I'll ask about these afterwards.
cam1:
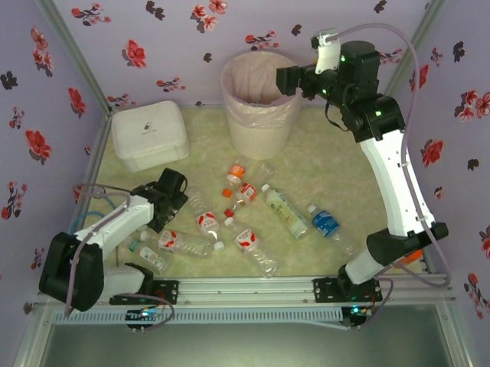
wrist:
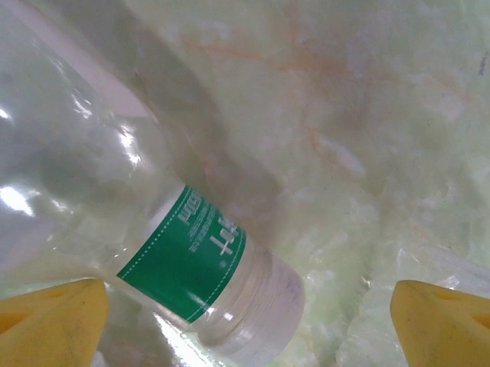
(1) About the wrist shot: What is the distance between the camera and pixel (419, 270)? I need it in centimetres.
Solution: 16.0 centimetres
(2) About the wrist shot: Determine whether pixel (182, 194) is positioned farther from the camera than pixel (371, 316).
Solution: nope
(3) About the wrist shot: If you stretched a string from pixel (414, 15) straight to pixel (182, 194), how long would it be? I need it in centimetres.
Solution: 13.9 centimetres
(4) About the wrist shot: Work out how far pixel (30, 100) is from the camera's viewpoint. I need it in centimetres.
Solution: 11.6 centimetres
